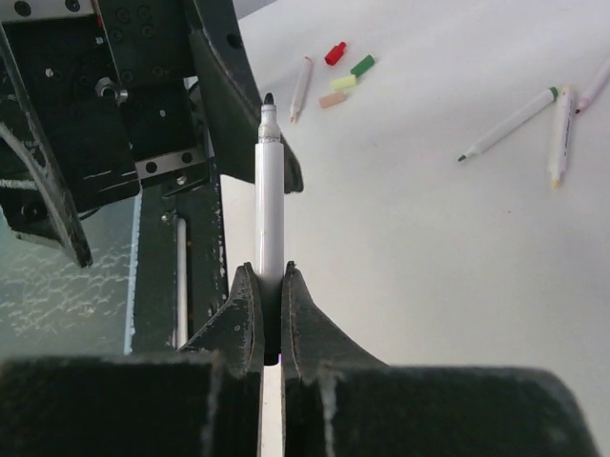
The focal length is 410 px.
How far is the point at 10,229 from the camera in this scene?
6.56 inches

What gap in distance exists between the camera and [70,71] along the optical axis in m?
0.181

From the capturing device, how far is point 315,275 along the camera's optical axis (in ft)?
1.323

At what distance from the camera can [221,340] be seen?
0.082 m

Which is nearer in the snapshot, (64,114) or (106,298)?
(64,114)

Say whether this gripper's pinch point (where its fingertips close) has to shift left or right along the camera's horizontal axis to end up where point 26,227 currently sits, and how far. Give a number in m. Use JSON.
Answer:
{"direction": "left", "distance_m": 0.108}

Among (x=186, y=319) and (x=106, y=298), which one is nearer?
(x=186, y=319)

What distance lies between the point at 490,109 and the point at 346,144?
0.149 meters

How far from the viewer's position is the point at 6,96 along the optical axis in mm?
139

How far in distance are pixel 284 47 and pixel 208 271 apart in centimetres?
36.0

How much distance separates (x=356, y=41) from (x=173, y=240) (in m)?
0.354

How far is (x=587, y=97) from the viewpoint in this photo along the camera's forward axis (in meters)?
0.390

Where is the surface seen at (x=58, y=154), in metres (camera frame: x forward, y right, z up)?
(0.175, -0.110, 0.033)

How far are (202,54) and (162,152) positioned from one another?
0.181ft

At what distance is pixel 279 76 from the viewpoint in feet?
1.882

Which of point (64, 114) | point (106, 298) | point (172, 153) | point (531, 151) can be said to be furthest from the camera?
point (106, 298)

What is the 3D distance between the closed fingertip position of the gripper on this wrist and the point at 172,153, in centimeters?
10.4

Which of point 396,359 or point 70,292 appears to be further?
point 70,292

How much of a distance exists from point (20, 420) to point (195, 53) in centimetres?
19.2

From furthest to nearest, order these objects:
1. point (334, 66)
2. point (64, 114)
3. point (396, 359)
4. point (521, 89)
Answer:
point (334, 66)
point (521, 89)
point (396, 359)
point (64, 114)

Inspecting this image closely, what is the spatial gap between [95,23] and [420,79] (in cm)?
38.2

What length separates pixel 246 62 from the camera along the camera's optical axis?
0.183 meters

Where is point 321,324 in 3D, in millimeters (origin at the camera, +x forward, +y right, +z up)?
(93, 4, -22)

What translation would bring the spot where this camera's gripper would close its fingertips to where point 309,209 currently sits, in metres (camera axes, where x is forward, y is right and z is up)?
(0.295, 0.015, 0.037)

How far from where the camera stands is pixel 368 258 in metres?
0.393

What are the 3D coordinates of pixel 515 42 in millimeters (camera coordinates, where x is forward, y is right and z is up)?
(457, 227, 202)

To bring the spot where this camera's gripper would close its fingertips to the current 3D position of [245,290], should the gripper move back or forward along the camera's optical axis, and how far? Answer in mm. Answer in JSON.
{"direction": "back", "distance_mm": 35}
